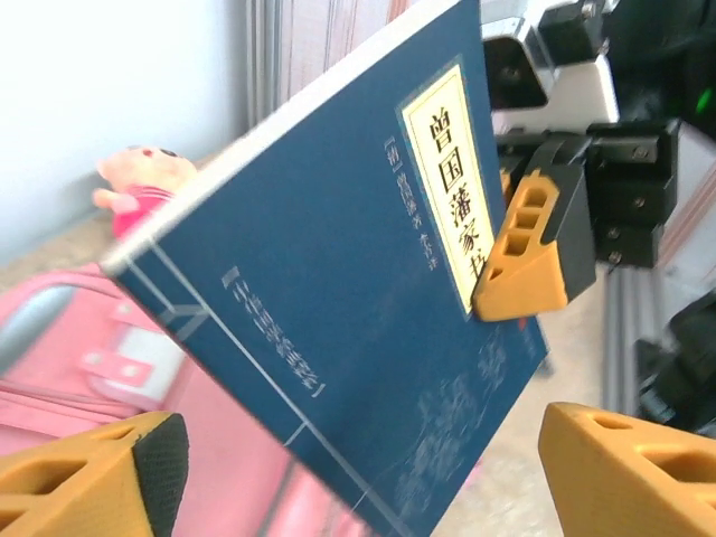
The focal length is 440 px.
How do the point at (434, 113) and the backpack located at (67, 370) compare, which is closer to the camera?
point at (434, 113)

Taking depth into account, what's the distance between the point at (503, 231) and the backpack located at (67, 370)? (in cm)
37.9

Work out how far the point at (644, 489) is from the camera's viewpoint. (in cm)
6.1

Estimate the distance that separates the point at (531, 44) and the point at (434, 113). (in cm)
6.7

Depth estimate for the point at (515, 427), please. (in cm)
45.5

Estimate the real-world distance between the point at (565, 510) and the point at (515, 427). (in cm)
40.9

what depth is the point at (503, 231) at
(in cm)
17.6

